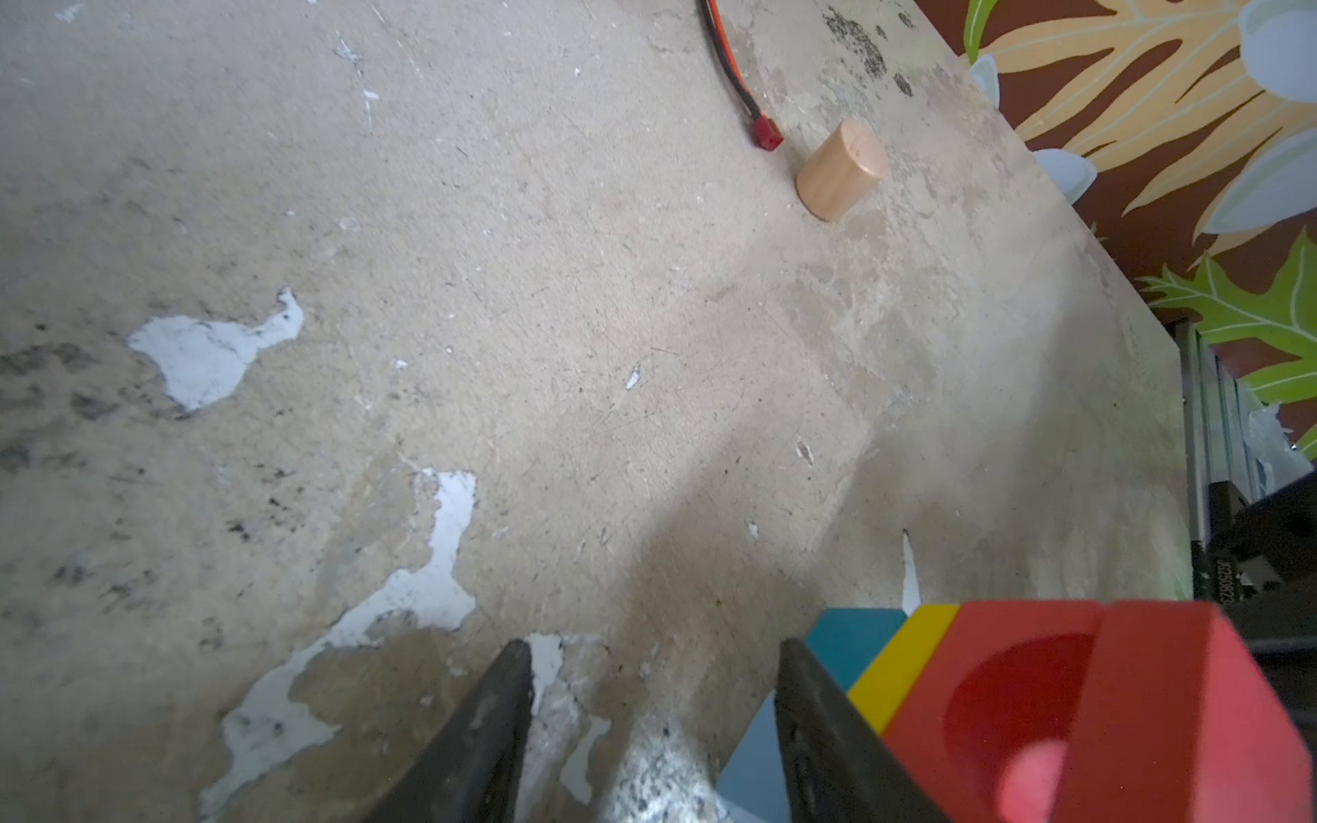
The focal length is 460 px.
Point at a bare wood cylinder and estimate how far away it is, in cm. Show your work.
Position in the image: (844, 169)
Edges: (818, 148), (866, 196)
Span in the image = √((866 - 818)² + (196 - 148)²) = 68 px
True span ≈ 2.9 cm
Depth = focal length · true span / span in the image = 460 · 2.9 / 68 = 19.6 cm
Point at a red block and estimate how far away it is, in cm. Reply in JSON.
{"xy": [1187, 744], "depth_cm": 6.7}
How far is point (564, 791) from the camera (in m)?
0.104
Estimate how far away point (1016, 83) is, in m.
0.441
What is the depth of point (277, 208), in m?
0.117
